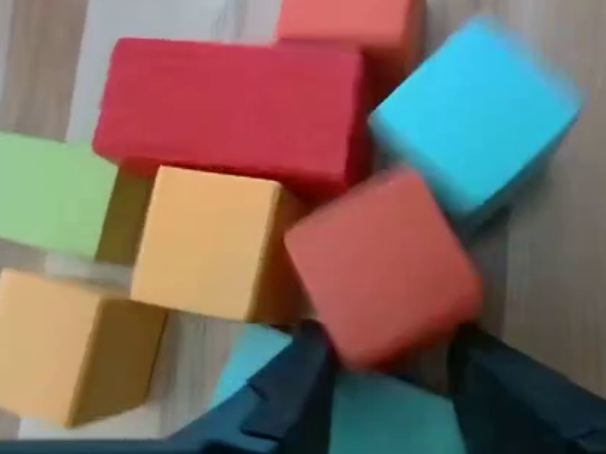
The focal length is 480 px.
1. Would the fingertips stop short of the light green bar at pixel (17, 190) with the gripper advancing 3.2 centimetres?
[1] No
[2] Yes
[1]
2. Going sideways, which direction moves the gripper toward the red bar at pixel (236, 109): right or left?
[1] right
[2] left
[2]
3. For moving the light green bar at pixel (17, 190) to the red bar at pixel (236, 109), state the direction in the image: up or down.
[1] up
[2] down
[1]
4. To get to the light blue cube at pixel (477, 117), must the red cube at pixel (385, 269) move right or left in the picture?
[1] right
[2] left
[1]
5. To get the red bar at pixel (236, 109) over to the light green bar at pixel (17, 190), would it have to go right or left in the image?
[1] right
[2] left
[2]
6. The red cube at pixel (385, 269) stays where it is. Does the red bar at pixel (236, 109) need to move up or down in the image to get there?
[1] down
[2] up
[1]
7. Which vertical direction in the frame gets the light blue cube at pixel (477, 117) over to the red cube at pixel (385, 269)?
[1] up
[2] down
[2]
